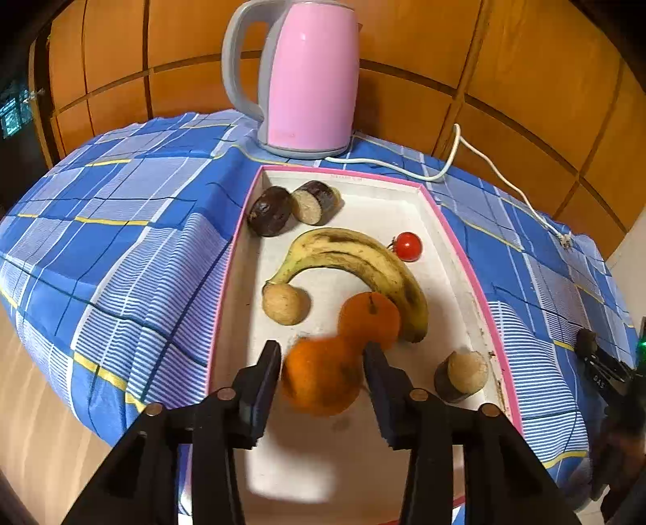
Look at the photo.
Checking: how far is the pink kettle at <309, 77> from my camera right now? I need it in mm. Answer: Estimated at 227 mm.
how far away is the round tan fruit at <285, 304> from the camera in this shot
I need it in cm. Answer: Roughly 15.0 cm from the viewpoint.
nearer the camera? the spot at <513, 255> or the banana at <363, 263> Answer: The nearer one is the banana at <363, 263>.
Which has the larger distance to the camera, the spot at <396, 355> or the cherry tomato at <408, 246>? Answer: I think the cherry tomato at <408, 246>.
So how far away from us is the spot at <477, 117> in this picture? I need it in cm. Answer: Approximately 34.2 cm.
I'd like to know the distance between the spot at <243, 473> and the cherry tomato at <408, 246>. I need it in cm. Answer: About 20.6 cm apart.
